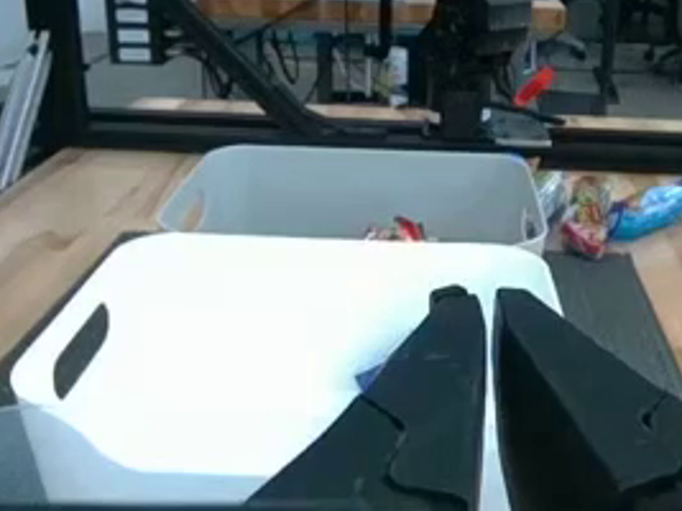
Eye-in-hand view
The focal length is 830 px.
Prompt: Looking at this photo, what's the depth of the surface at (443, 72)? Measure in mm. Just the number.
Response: 720

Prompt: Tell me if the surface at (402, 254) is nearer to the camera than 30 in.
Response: Yes

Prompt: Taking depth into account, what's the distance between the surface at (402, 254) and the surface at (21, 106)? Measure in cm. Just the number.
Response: 46.1

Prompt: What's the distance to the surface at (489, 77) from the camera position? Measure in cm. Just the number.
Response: 72.1

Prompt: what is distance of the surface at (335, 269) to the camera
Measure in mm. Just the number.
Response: 394

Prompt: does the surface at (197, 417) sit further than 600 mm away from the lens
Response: No

